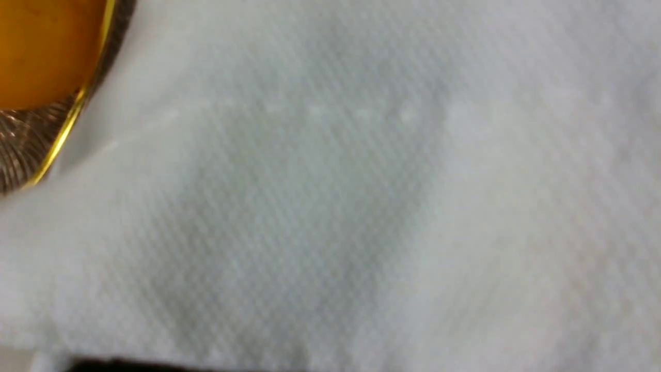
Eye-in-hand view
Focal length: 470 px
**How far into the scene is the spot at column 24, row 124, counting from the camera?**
193 mm

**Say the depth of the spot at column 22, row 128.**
193 mm

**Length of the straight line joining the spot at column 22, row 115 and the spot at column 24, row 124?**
4 mm

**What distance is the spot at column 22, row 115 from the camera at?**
193 mm

